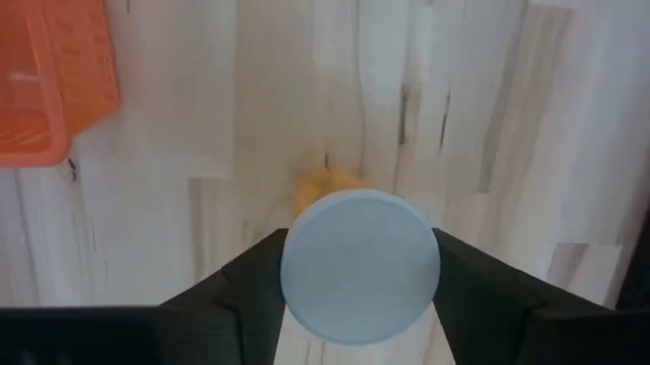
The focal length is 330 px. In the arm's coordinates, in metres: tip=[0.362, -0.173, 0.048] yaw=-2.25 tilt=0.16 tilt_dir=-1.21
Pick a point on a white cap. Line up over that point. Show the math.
White cap: pixel (360, 270)
Going straight down, the gripper lands at: (357, 240)
Gap right in the image ≈ -0.003 m
Gap up in the image ≈ 0.000 m
Image right, in the arm's axes = (cos(yaw), sin(yaw)) = (cos(-2.25), sin(-2.25)) = (-0.628, -0.778)
Image up, in the arm's axes = (-sin(yaw), cos(yaw)) = (0.778, -0.628)
Move = gap right * image right + gap up * image up = -0.003 * (-0.628, -0.778) + 0.000 * (0.778, -0.628) = (0.002, 0.002) m
New position = tip + move = (0.362, -0.173) + (0.002, 0.002) = (0.364, -0.171) m
Distance to move = sqrt(0.002^2 + 0.002^2) = 0.003 m
Lined up already (within 0.02 m)? 0.003 < 0.02, so yes
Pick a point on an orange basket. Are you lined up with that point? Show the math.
Orange basket: pixel (57, 69)
Going straight down, the gripper lands at: (357, 240)
Gap right in the image ≈ -0.087 m
Gap up in the image ≈ 0.053 m
Image right, in the arm's axes = (cos(yaw), sin(yaw)) = (cos(-2.25), sin(-2.25)) = (-0.628, -0.778)
Image up, in the arm's axes = (-sin(yaw), cos(yaw)) = (0.778, -0.628)
Move = gap right * image right + gap up * image up = -0.087 * (-0.628, -0.778) + 0.053 * (0.778, -0.628) = (0.096, 0.034) m
New position = tip + move = (0.362, -0.173) + (0.096, 0.034) = (0.458, -0.139) m
Distance to move = sqrt(0.096^2 + 0.034^2) = 0.102 m
Lined up (within 0.02 m)? 0.102 >= 0.02, so no
